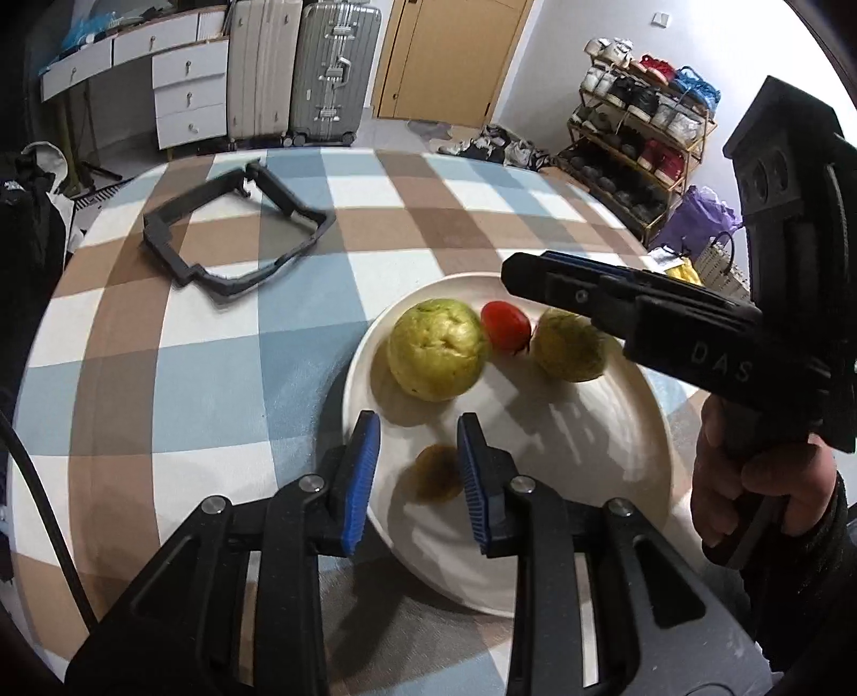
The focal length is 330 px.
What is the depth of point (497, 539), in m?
0.06
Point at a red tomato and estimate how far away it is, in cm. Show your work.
Pixel: (505, 325)
Endpoints: (495, 301), (519, 352)
Span in the image = sqrt((519 - 495)**2 + (352 - 301)**2) = 56 px
Real span ~ 3.7 cm
Distance = focal length * real span / span in the image = 330 * 3.7 / 56 = 21.8 cm
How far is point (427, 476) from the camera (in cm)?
14.9
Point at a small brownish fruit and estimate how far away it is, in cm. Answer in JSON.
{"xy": [438, 473], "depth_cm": 14.8}
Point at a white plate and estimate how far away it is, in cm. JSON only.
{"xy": [632, 471], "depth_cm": 18.2}
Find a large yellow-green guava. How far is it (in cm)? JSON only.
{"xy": [438, 355], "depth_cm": 15.5}
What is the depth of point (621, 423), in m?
0.21
